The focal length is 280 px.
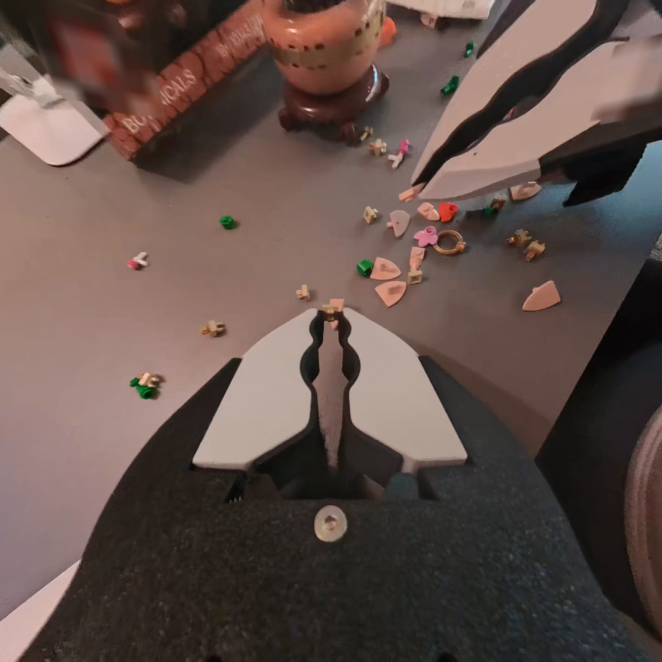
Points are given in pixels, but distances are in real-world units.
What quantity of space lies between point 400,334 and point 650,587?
196 millimetres

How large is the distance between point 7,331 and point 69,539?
167mm

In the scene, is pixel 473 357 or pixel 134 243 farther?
pixel 134 243

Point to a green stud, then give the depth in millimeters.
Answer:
(228,222), 212 millimeters

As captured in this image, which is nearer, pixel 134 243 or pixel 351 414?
pixel 351 414

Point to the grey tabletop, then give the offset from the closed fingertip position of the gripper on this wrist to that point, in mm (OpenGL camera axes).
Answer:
(143, 304), offset (-139, 11, -62)

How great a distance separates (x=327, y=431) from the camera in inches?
6.22

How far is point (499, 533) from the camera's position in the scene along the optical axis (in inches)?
1.89

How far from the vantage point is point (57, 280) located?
0.226m

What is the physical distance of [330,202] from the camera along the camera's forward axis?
0.211m

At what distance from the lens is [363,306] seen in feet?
0.590

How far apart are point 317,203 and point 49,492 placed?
0.257 metres

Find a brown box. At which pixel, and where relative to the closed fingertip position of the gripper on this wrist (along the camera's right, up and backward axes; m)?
(186, 89), offset (-0.112, 0.177, -0.070)

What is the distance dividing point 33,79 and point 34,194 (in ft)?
0.687

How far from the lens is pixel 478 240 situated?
0.182 m

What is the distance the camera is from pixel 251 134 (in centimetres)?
25.0

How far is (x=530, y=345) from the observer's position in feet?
0.513

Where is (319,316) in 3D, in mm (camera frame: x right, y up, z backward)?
(-5, 6, -120)

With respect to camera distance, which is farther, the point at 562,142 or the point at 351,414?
the point at 562,142

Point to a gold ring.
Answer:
(448, 243)

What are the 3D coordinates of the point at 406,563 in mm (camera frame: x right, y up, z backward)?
(12, -37, -45)
